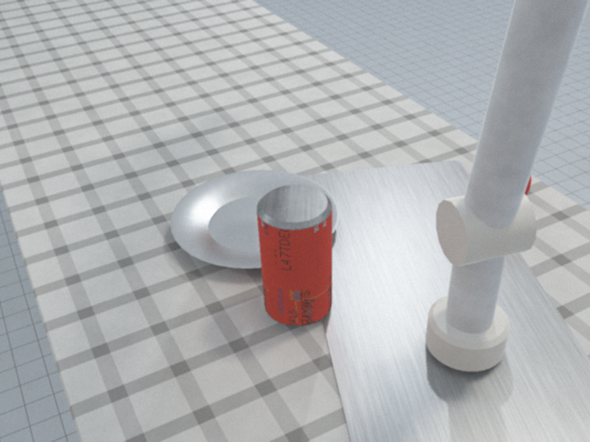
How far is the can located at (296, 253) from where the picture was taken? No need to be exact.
approx. 57cm
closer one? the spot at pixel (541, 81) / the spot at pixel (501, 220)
the spot at pixel (541, 81)
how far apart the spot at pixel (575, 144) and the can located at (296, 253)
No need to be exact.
approx. 179cm
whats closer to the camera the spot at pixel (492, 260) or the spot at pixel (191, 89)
the spot at pixel (492, 260)
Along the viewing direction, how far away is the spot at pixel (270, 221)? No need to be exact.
approx. 56cm
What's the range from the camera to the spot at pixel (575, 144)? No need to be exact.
approx. 210cm
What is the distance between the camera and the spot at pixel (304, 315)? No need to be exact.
approx. 61cm
